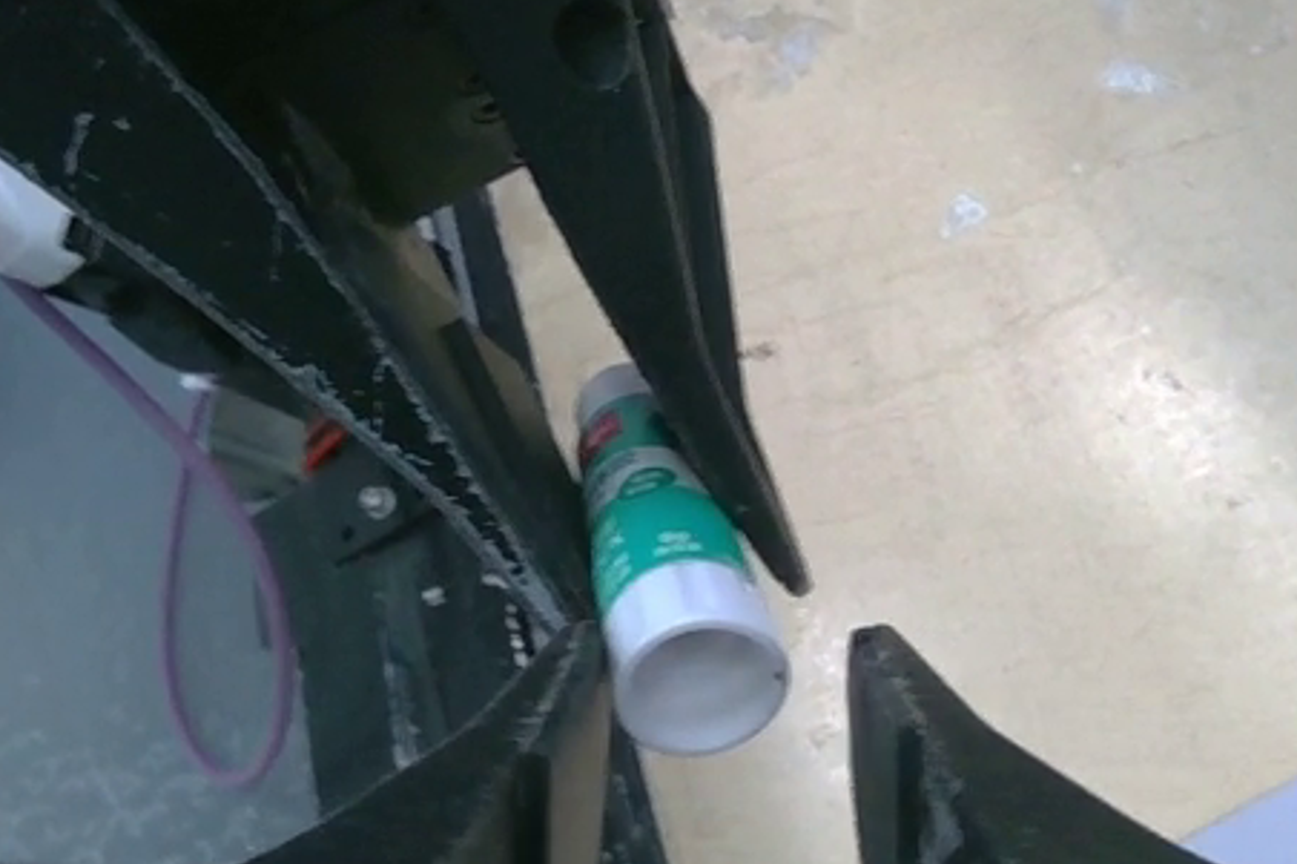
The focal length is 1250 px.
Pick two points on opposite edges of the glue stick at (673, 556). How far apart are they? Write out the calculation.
Physical size: about 1.8 cm
Opposite edges: (591, 572), (738, 545)
Size in the image = sqrt((738 - 591)^2 + (572 - 545)^2) = 149 px
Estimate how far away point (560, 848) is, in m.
0.130
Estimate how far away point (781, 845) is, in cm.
40.6
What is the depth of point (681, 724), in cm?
14.1
